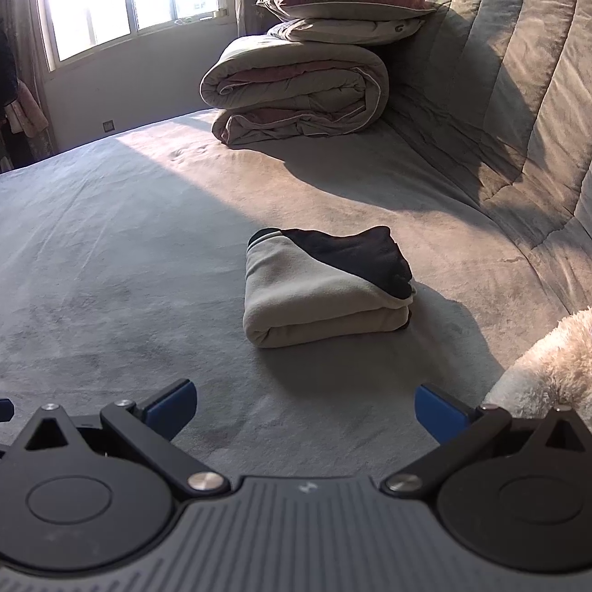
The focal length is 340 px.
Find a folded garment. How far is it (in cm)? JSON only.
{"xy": [326, 292], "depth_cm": 35.6}
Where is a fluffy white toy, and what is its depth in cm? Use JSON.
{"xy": [572, 364], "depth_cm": 24.0}
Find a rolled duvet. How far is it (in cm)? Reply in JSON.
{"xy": [294, 96], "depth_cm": 78.9}
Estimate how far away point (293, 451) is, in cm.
29.8
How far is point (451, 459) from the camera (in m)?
0.062
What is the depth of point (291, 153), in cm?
76.2
